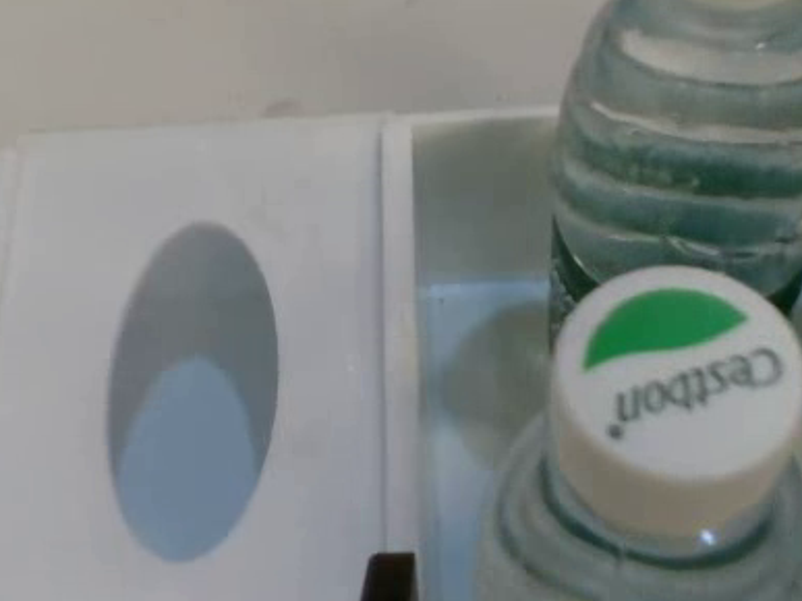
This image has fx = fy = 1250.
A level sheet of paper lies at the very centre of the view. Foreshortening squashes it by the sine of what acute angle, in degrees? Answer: 56°
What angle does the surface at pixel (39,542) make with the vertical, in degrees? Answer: 88°
